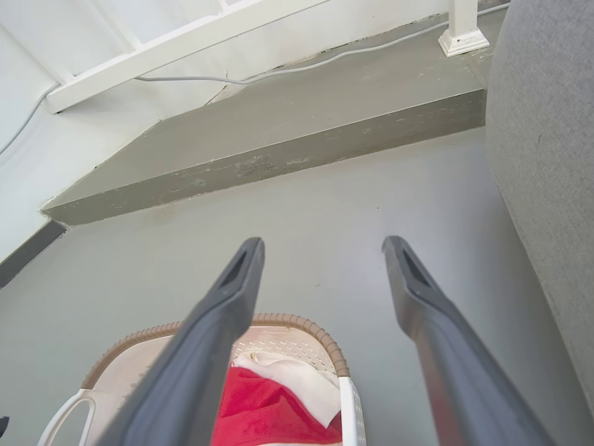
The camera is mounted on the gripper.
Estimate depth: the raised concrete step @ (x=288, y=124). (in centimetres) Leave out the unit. 57.7
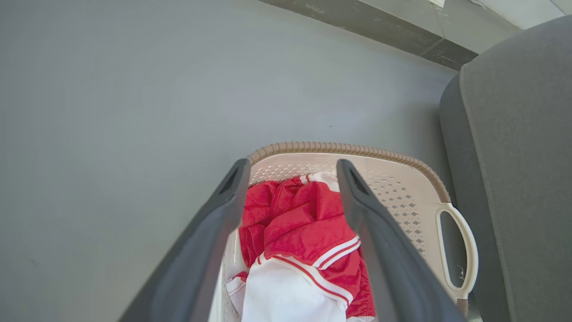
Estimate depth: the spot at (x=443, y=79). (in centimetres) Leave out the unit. 59.3
